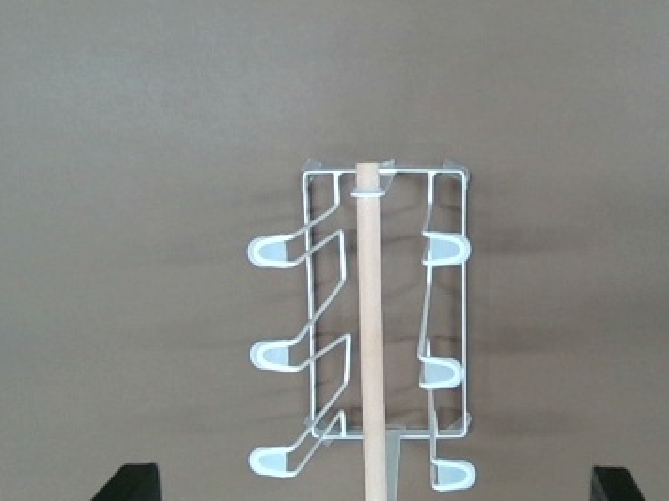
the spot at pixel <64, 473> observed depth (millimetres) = 678
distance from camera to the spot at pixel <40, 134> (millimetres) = 631
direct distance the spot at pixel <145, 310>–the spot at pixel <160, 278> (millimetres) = 31
